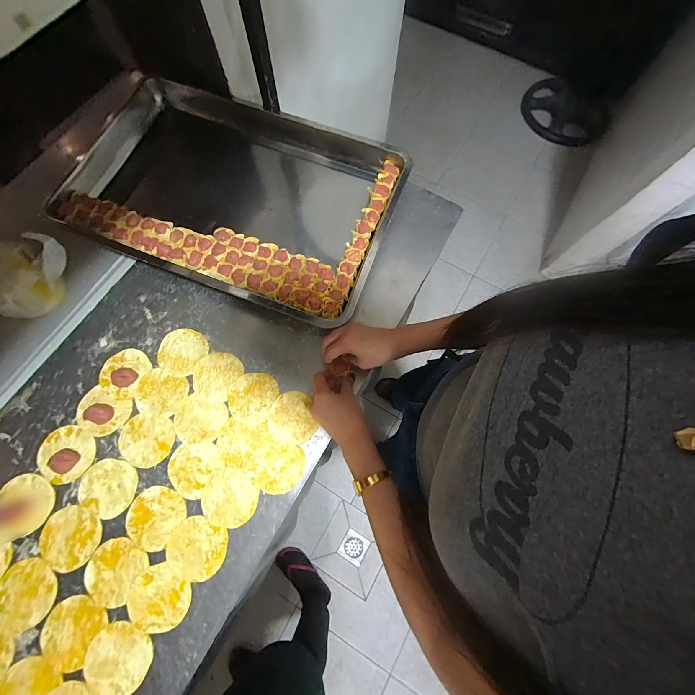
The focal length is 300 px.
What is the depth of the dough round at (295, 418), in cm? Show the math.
Edges: (296, 391), (296, 444)
Actual size ≈ 8.8 cm
Size in pixels = 444 − 391 = 53 px
Depth = focal length × actual size ÷ size in pixels = 300 × 8.8 ÷ 53 = 49.8 cm
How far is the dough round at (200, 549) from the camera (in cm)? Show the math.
Edges: (210, 522), (179, 576)
Actual size ≈ 9.1 cm
Size in pixels = √((210 − 179)² + (576 − 522)²) = 62 px
Depth = focal length × actual size ÷ size in pixels = 300 × 9.1 ÷ 62 = 44.0 cm
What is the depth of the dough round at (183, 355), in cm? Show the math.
Edges: (197, 331), (165, 371)
Actual size ≈ 8.9 cm
Size in pixels = √((197 − 165)² + (371 − 331)²) = 51 px
Depth = focal length × actual size ÷ size in pixels = 300 × 8.9 ÷ 51 = 52.4 cm
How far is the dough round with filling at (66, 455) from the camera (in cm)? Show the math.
Edges: (67, 425), (66, 484)
Actual size ≈ 9.1 cm
Size in pixels = √((67 − 66)² + (484 − 425)²) = 59 px
Depth = focal length × actual size ÷ size in pixels = 300 × 9.1 ÷ 59 = 46.3 cm
